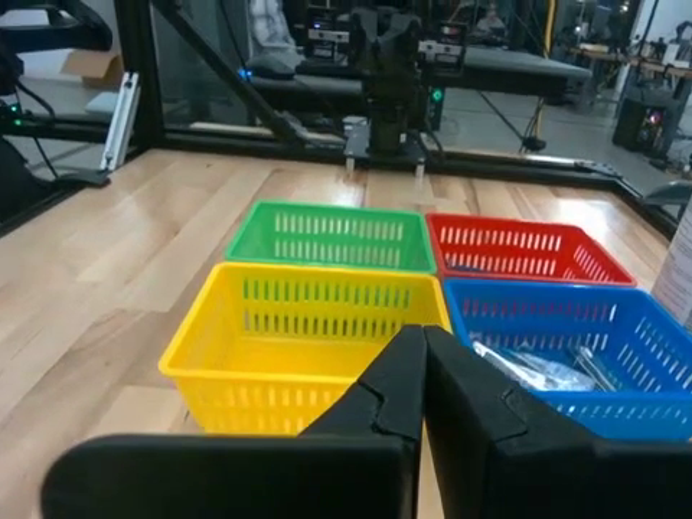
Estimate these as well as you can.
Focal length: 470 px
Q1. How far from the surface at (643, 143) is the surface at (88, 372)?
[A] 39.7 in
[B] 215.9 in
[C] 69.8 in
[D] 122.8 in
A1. B

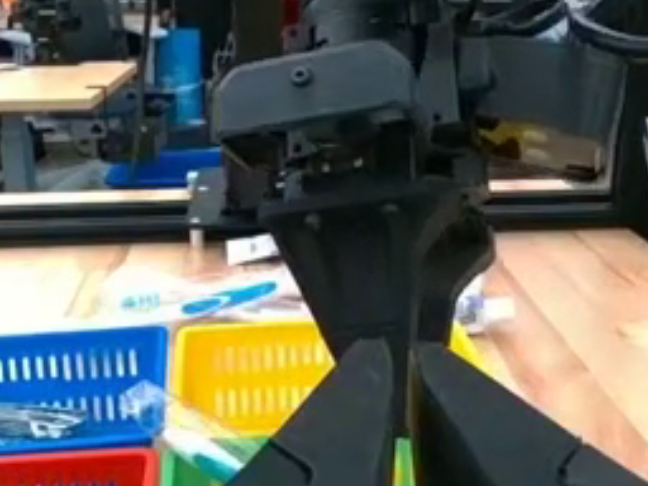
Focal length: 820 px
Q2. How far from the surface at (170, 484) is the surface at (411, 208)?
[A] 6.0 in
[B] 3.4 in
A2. A

